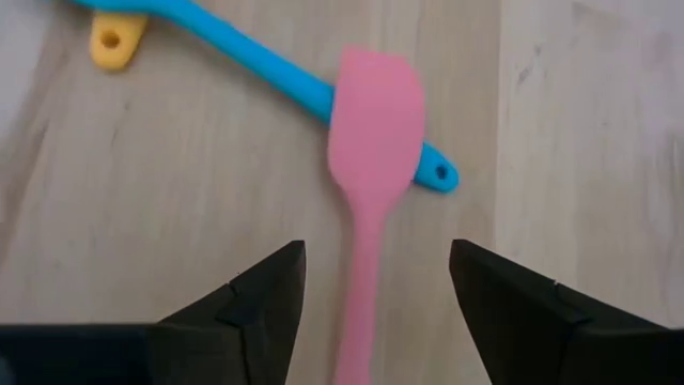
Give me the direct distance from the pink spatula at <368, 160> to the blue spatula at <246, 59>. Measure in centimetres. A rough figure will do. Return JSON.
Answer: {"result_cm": 6}
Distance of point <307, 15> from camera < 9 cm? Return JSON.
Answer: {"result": false}
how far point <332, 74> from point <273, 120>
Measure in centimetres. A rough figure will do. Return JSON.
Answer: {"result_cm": 4}
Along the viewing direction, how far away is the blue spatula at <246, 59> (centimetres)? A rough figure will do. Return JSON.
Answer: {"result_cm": 13}
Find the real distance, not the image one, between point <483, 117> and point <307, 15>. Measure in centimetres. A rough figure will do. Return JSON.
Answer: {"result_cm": 10}
